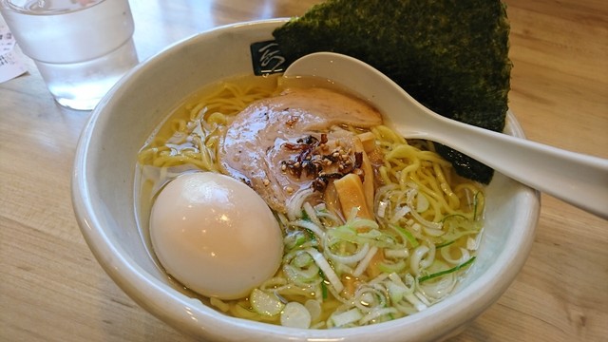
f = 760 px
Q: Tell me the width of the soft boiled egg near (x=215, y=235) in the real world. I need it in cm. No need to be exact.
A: 4 cm
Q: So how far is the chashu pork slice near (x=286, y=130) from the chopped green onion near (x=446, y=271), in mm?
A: 102 mm
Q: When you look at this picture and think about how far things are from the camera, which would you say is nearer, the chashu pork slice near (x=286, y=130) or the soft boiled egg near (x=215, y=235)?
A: The soft boiled egg
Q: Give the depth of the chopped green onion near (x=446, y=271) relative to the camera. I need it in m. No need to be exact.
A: 0.30 m
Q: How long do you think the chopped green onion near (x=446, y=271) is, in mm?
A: 23 mm
